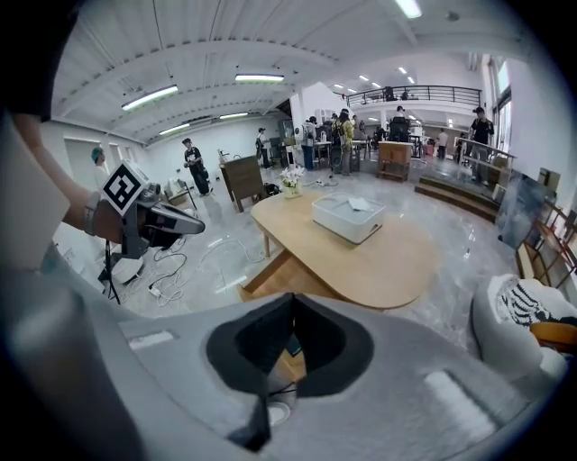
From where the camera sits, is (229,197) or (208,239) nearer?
(208,239)

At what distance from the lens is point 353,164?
10.713 ft

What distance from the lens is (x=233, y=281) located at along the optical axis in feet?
3.171

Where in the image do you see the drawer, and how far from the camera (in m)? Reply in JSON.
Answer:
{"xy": [297, 284], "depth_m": 0.519}

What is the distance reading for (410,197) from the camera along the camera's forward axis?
1.718 meters

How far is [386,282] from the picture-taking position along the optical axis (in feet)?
1.063

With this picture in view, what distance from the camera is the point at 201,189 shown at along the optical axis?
349.9 centimetres

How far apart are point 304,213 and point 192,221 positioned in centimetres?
56.8

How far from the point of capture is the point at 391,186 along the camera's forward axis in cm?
216.1

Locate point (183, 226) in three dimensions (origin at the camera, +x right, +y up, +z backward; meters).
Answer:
(-0.194, 0.001, -0.207)

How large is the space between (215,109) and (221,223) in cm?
483.2

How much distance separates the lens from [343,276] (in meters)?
0.371

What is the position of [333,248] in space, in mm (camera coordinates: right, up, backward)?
(147, -76, -477)

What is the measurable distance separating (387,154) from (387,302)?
307.2 cm

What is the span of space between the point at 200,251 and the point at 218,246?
0.722ft

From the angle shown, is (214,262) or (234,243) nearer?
(214,262)

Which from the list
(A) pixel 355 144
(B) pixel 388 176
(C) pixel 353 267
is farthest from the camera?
(A) pixel 355 144

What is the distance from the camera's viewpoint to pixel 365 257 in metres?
0.411
